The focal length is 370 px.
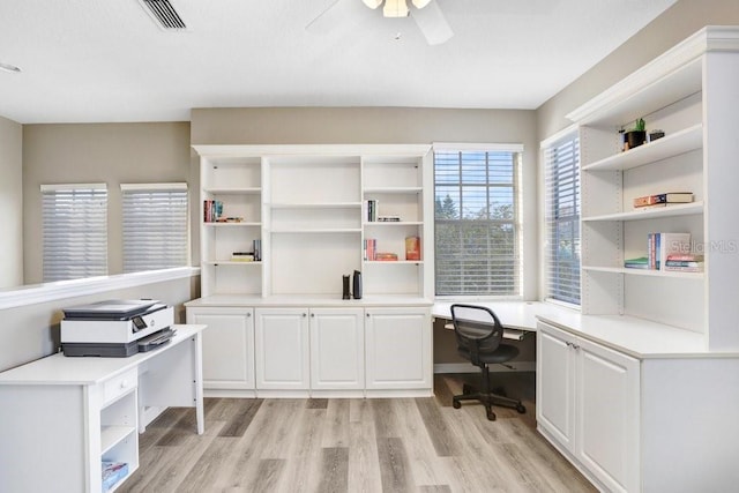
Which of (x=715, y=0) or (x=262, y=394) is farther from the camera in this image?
(x=262, y=394)

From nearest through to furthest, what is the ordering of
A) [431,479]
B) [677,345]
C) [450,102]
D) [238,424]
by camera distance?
1. [677,345]
2. [431,479]
3. [238,424]
4. [450,102]

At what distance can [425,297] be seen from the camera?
361cm

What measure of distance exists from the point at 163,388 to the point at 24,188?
352cm

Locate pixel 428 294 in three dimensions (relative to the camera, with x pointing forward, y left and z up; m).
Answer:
(3.75, -0.60, -0.49)

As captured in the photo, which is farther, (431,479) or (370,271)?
(370,271)

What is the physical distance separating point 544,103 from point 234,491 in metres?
4.18

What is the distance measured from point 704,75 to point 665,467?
1.82 meters

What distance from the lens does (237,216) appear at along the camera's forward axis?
12.7ft

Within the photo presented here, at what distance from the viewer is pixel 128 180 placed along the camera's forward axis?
14.3 ft

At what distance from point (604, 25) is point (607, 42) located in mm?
255

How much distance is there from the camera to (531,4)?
226 cm

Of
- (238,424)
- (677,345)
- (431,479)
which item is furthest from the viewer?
(238,424)

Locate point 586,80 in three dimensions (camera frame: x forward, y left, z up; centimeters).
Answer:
(315, -184, 142)

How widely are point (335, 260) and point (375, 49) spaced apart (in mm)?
2009

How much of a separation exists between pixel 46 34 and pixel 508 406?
437 cm

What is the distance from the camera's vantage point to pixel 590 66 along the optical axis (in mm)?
3047

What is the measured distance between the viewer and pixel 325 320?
3.31m

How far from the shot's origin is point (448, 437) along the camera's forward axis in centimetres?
267

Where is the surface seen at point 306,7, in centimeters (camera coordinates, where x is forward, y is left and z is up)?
(226, 38, 146)

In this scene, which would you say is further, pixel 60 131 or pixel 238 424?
pixel 60 131

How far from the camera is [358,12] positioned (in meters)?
2.29

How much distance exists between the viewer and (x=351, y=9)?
7.37 ft
